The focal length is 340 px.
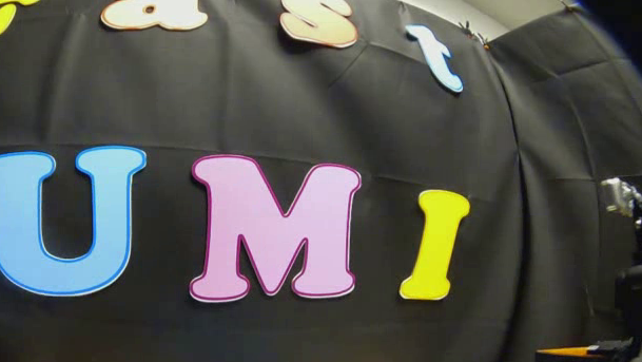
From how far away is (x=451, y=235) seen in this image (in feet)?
2.757

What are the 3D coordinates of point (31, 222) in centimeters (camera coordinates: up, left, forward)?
(-5.5, 52.1, 44.7)

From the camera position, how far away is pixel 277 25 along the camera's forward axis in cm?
78.0

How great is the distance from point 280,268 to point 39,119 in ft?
1.956

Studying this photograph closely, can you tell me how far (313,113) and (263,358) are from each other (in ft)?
1.989

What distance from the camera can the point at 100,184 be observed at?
20.57 inches

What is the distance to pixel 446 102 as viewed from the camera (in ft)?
2.998

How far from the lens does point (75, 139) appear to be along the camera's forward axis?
516 millimetres

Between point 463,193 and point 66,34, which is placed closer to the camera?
point 66,34

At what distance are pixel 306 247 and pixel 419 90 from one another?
576 mm

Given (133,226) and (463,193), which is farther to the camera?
(463,193)

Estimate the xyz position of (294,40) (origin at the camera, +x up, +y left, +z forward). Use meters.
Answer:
(0.397, 0.028, 0.783)

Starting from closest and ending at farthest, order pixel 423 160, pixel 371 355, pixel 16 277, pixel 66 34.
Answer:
pixel 16 277
pixel 66 34
pixel 371 355
pixel 423 160

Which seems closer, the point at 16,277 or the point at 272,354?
the point at 16,277

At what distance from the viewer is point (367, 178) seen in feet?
2.490

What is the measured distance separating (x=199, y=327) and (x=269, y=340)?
15.3cm

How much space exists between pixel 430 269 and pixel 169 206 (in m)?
0.632

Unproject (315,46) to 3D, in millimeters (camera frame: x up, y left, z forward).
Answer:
(381, -20, 797)

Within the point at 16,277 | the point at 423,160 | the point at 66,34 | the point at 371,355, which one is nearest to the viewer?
the point at 16,277

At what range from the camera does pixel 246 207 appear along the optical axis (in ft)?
2.072

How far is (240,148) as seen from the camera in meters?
0.652

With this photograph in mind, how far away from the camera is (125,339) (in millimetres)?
503

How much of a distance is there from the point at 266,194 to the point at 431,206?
0.425m
